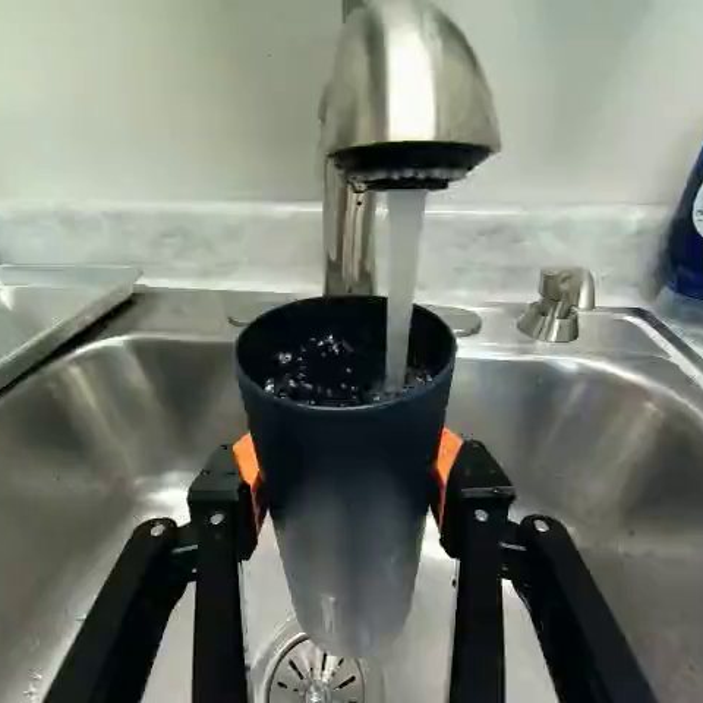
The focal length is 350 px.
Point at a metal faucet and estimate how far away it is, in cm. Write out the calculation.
Location: (568, 289)
Edges: (543, 341), (578, 267)
Size in pixels = sqrt((578 - 543)**2 + (341 - 267)**2) = 82 px
Physical size ~ 7.1 cm
Depth = focal length * physical size / size in pixels = 350 * 7.1 / 82 = 30.3 cm
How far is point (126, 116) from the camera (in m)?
0.377
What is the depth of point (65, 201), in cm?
43.1
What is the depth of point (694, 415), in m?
0.258
